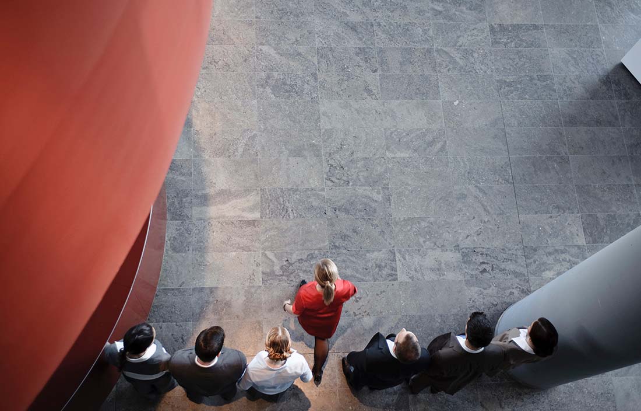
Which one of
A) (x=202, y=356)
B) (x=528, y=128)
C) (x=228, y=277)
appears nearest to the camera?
(x=202, y=356)

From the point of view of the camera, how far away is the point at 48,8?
1123 mm

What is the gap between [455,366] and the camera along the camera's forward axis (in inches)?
199

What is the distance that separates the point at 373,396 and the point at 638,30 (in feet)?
22.8

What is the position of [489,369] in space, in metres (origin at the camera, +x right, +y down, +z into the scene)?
(1.69, 1.64, 5.10)

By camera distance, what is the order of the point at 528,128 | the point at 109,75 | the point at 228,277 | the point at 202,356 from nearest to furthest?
the point at 109,75
the point at 202,356
the point at 228,277
the point at 528,128

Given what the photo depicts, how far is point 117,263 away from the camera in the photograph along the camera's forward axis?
153 centimetres

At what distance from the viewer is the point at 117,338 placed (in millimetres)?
5027

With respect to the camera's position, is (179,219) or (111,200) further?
(179,219)

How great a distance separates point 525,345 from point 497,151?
118 inches

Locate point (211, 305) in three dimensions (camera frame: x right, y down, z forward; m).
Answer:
(-1.30, 1.19, 6.09)

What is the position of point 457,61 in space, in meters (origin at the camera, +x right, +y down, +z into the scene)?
(2.04, -2.14, 7.55)

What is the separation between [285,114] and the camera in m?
6.99

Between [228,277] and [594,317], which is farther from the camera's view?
[228,277]

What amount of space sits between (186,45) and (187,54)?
3cm

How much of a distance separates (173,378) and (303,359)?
1306 mm

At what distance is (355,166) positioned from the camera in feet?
22.5

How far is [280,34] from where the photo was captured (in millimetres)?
7352

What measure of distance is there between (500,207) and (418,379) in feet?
8.67

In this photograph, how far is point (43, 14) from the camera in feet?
3.67

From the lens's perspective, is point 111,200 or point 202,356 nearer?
point 111,200

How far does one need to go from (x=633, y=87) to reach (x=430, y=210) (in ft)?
12.7

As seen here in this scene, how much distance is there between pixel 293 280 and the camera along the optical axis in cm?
625
